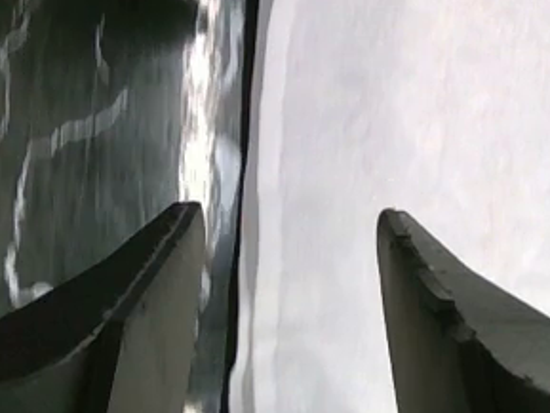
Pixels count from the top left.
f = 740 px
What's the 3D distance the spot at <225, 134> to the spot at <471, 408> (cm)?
That's roughly 17.2 centimeters.
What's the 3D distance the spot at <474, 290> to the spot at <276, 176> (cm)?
That's roughly 15.0 centimeters.
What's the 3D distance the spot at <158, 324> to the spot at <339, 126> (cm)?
That's roughly 15.3 centimeters.
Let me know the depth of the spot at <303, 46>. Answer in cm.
It's roughly 22.5 centimeters from the lens.
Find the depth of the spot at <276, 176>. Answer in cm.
Roughly 24.3 centimeters from the viewpoint.
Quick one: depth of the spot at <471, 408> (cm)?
Approximately 6.7 centimeters.
